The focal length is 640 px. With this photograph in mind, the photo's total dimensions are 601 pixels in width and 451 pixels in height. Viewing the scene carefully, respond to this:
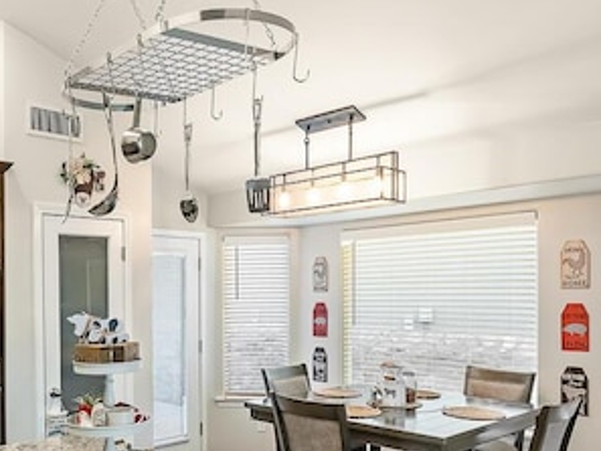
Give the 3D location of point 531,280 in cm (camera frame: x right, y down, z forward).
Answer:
(151, 40, 475)

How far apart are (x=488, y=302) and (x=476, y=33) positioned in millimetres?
2273

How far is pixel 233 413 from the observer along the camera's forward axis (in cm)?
563

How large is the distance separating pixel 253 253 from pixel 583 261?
2534 millimetres

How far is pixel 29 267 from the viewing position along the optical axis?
3.57 m

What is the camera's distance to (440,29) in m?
3.19

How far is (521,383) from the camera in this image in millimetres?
4434

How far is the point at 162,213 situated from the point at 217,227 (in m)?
0.59

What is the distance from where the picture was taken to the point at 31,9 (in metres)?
3.48

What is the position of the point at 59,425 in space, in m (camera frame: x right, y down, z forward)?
(-0.64, 0.54, 1.59)

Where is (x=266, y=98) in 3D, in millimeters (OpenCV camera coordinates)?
(-229, -736, 3898)

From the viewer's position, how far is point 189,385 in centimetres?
549

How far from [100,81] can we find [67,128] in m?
2.26

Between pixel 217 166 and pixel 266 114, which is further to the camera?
pixel 217 166

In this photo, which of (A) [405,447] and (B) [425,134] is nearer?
(A) [405,447]

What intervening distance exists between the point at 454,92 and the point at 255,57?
2323 mm

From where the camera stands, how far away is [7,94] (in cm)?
357

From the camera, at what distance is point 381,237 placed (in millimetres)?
5411

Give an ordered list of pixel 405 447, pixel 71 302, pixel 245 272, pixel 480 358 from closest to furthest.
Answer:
pixel 405 447 → pixel 71 302 → pixel 480 358 → pixel 245 272

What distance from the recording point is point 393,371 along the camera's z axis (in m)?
3.89

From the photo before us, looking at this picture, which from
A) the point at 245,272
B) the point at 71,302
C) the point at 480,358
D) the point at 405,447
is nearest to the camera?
the point at 405,447

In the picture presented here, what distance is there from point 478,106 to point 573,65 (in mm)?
555

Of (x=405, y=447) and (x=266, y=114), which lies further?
(x=266, y=114)
